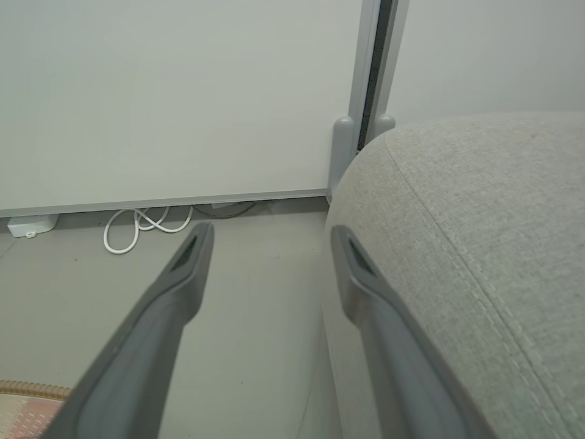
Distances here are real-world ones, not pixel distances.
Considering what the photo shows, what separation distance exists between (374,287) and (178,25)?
524mm

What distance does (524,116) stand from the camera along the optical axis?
27.7 centimetres

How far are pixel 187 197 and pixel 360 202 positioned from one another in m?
0.480

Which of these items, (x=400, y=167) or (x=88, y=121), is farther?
(x=88, y=121)

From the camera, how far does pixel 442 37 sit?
0.507m

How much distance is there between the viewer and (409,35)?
49.9 centimetres

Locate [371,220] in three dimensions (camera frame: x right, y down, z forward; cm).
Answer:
(6.2, 0.1, 24.0)

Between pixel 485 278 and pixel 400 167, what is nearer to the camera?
pixel 485 278

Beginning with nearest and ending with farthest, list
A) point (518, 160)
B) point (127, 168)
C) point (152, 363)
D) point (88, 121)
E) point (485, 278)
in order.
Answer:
point (152, 363), point (485, 278), point (518, 160), point (88, 121), point (127, 168)

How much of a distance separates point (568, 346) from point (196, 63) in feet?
1.792

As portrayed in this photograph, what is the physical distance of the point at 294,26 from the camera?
469 mm

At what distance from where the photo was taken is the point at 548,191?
0.176 m

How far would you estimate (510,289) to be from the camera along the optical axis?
14.1cm

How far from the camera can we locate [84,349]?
1.490 ft

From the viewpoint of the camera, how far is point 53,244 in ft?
2.071

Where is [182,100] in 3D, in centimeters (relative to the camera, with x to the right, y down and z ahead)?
(-19.6, -21.2, 51.4)

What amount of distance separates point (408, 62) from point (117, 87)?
50.6cm

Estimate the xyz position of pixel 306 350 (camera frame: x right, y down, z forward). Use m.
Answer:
(0.022, 0.206, 0.471)

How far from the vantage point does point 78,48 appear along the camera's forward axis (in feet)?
1.444

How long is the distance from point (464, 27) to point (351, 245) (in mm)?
586

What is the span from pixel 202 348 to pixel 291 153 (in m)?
0.396

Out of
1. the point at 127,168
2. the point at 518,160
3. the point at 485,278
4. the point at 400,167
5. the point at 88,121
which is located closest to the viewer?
the point at 485,278

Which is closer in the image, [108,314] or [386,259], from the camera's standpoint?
[386,259]
